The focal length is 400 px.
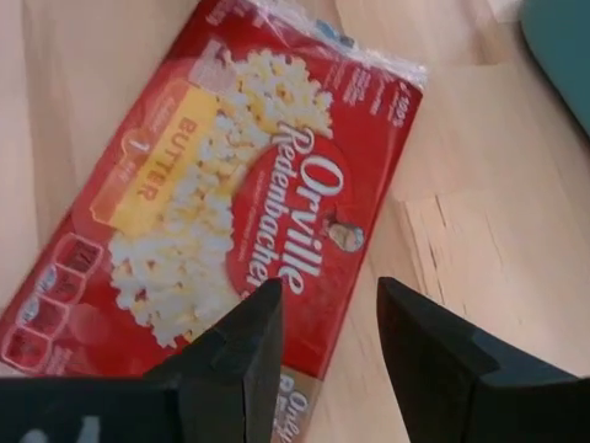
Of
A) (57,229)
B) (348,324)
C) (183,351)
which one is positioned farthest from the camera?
(348,324)

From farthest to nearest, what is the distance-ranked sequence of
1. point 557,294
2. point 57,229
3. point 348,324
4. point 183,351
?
point 557,294, point 348,324, point 57,229, point 183,351

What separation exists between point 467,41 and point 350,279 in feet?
0.490

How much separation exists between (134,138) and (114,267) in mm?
47

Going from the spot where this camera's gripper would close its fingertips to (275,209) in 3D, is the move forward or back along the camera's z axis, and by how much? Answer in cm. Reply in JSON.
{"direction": "forward", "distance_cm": 3.3}

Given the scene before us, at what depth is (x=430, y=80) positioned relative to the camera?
0.635ft

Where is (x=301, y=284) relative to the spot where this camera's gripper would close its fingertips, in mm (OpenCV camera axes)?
(-9, 2, 27)

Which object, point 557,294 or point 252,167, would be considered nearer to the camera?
point 252,167

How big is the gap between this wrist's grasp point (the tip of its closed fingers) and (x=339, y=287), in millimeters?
31

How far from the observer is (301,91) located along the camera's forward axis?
15.9 centimetres

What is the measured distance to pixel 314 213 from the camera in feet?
0.475

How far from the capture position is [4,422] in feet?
0.118

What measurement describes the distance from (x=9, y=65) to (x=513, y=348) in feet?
0.612

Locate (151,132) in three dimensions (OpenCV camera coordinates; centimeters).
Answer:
(-5.1, -3.2, 14.4)

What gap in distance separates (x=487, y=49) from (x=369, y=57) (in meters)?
0.074

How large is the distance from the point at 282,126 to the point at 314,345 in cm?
8.0

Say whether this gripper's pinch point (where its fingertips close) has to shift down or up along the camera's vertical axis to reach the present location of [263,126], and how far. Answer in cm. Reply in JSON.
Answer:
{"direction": "up", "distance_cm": 5.5}

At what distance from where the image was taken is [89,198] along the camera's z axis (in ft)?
0.436

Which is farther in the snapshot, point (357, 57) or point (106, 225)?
point (357, 57)

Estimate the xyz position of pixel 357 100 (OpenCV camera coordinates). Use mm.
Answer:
(25, -50, 163)

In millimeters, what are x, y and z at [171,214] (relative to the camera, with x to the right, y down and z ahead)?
(-42, -2, 135)

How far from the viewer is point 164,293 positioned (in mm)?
127

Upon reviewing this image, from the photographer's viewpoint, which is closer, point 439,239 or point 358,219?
point 358,219

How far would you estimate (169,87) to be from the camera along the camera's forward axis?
150 mm

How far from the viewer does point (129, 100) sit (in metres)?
0.158

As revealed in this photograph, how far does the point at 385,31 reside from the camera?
0.196m

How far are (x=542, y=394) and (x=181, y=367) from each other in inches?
1.89
